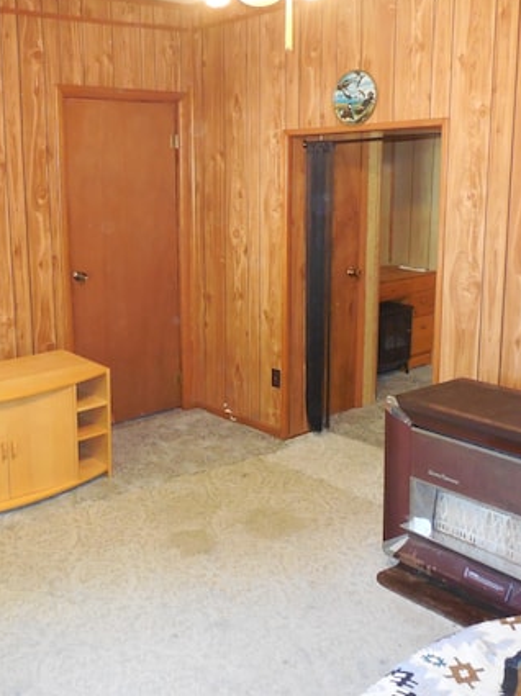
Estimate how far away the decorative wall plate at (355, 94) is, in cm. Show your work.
Edge pixels: (355, 69), (355, 125)
Real span ≈ 27.2 cm
Apparent span = 125 - 69 = 56 px
Focal length ≈ 750 px
Depth = focal length · real span / apparent span = 750 · 27.2 / 56 = 364.3 cm
